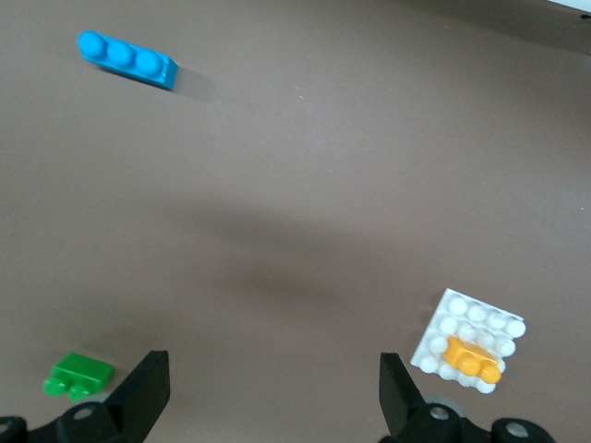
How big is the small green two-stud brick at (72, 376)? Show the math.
Real size: about 6.8 cm
Edges: (52, 370), (104, 387)
Apparent size = sqrt((104 - 52)^2 + (387 - 370)^2) = 55 px
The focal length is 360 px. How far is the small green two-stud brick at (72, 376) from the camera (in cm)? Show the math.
Distance = focal length * real size / apparent size = 360 * 6.8 / 55 = 44.5 cm
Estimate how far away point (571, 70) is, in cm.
46.9
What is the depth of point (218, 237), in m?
0.486
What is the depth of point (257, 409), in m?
0.537
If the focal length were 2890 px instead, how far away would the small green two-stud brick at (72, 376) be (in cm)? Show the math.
Distance = focal length * real size / apparent size = 2890 * 6.8 / 55 = 357.3 cm
